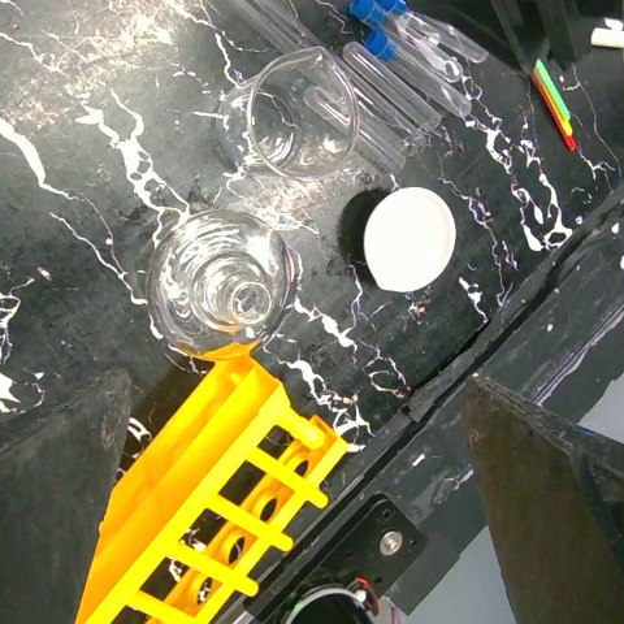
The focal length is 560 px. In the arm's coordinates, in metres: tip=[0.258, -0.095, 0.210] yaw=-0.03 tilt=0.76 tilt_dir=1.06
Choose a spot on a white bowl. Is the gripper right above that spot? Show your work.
White bowl: pixel (408, 239)
Where the gripper would land: (182, 295)
Error right in the picture ≈ 0.149 m
Error up in the picture ≈ 0.020 m
Picture right, in the arm's axes = (cos(yaw), sin(yaw)) = (cos(-0.03), sin(-0.03)) = (1.000, -0.030)
Picture up, in the arm's axes = (-sin(yaw), cos(yaw)) = (0.030, 1.000)
Move = error right × picture right + error up × picture up = 0.149 × (1.000, -0.030) + 0.020 × (0.030, 1.000) = (0.150, 0.016) m
Goal = tip + move = (0.258, -0.095) + (0.150, 0.016) = (0.408, -0.079) m
Length of the move = √(0.150² + 0.016²) = 0.151 m
Lined up (within 0.02 m)? 0.151 ≥ 0.02, so no
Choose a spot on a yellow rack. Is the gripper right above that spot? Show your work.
Yellow rack: pixel (196, 497)
Where the gripper would land: (182, 295)
Error right in the picture ≈ -0.001 m
Error up in the picture ≈ -0.097 m
Picture right, in the arm's axes = (cos(yaw), sin(yaw)) = (cos(-0.03), sin(-0.03)) = (1.000, -0.030)
Picture up, in the arm's axes = (-sin(yaw), cos(yaw)) = (0.030, 1.000)
Move = error right × picture right + error up × picture up = -0.001 × (1.000, -0.030) + (-0.097) × (0.030, 1.000) = (-0.004, -0.097) m
Goal = tip + move = (0.258, -0.095) + (-0.004, -0.097) = (0.254, -0.192) m
Length of the move = √((-0.004)² + (-0.097)²) = 0.097 m
Lined up (within 0.02 m)? 0.097 ≥ 0.02, so no
